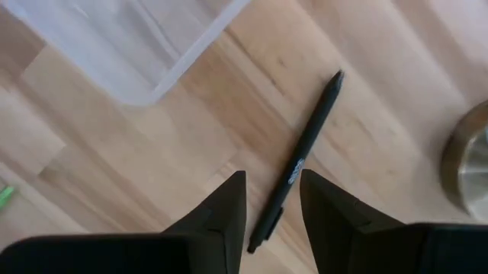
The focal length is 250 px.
The black pen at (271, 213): does the gripper go up or down in its camera picture to point straight at it?
down
How far ahead along the tool axis is the black pen from the TCP, in inches?
2.1
